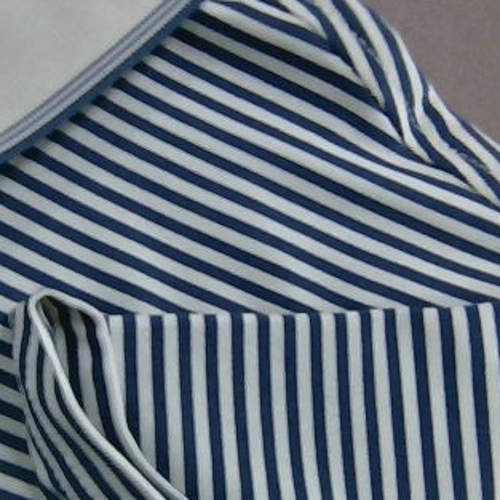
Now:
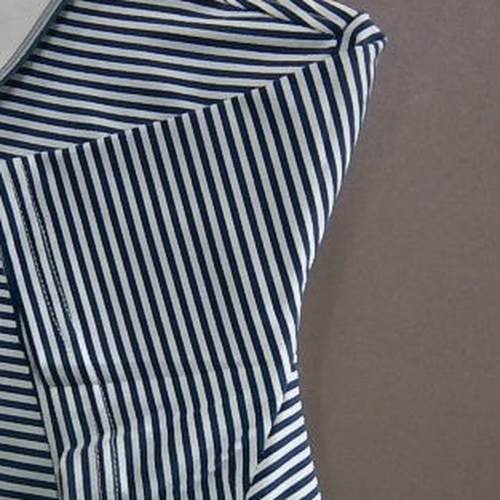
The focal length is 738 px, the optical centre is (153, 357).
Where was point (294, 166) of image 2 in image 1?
[474, 467]
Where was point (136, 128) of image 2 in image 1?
[210, 316]
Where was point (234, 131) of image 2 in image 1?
[373, 367]
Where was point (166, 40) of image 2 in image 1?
[293, 176]
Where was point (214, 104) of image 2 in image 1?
[351, 311]
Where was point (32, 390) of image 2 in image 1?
out of view
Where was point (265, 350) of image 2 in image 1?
out of view
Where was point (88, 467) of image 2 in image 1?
out of view
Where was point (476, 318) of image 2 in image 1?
out of view
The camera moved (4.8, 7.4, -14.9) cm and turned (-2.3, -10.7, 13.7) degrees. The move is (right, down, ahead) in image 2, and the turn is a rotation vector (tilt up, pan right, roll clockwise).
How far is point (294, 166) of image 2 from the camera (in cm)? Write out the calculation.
Same point in image 1: (474, 467)
Lens distortion: small
Corrected for the turn = (474, 467) rotated by (2.3, 10.7, -13.7) degrees = (668, 342)
Disparity in x = 668 - 294 = 374 px
Pixels from centre = 668 - 153 = 515 px
Depth = (focal length * move right - pixels from centre * move ahead) / disparity = (738 * 4.8 - 515 * (-14.9)) / 374 = (3542.4 - (-7673.5)) / 374 = 11215.9 / 374 = 30.0 cm
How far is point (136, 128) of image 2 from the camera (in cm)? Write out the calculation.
Same point in image 1: (210, 316)
Lens distortion: small
Corrected for the turn = (210, 316) rotated by (2.3, 10.7, -13.7) degrees = (336, 255)
Disparity in x = 336 - 136 = 200 px
Pixels from centre = 336 - 153 = 183 px
Depth = (focal length * move right - pixels from centre * move ahead) / disparity = (738 * 4.8 - 183 * (-14.9)) / 200 = (3542.4 - (-2726.7)) / 200 = 6269.1 / 200 = 31.3 cm
